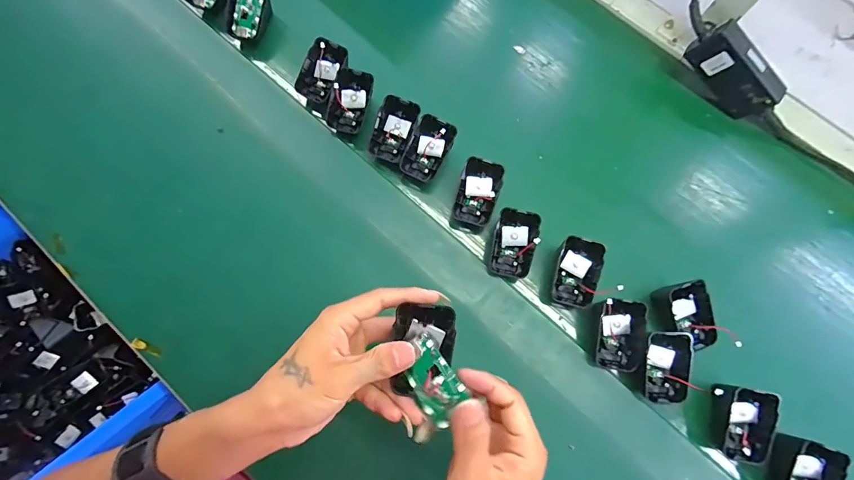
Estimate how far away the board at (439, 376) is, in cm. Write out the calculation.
Opposite edges: (406, 339), (454, 407)
Physical size ~ 6.0 cm
Apparent size = sqrt((454 - 406)**2 + (407 - 339)**2) = 83 px
Focal length ~ 390 px
Depth = focal length * physical size / apparent size = 390 * 6.0 / 83 = 28.2 cm
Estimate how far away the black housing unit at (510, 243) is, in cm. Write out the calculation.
Opposite edges: (525, 211), (502, 277)
Physical size ~ 7.3 cm
Apparent size = sqrt((525 - 502)**2 + (277 - 211)**2) = 70 px
Depth = focal length * physical size / apparent size = 390 * 7.3 / 70 = 40.7 cm
